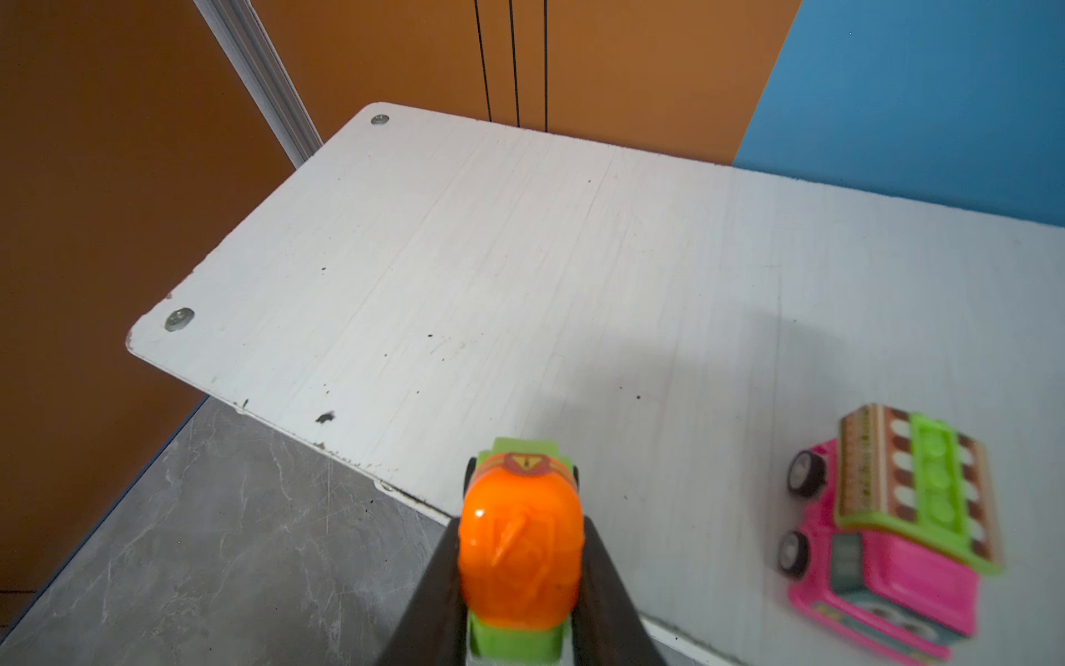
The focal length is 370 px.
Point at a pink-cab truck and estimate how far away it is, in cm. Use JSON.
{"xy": [885, 558], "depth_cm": 8.2}
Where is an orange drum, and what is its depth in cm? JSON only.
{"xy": [523, 516], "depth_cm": 6.4}
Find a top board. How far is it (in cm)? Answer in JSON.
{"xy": [475, 283], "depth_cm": 17.0}
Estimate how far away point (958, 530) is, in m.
0.08
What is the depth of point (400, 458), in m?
0.13
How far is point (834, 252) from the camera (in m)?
0.17
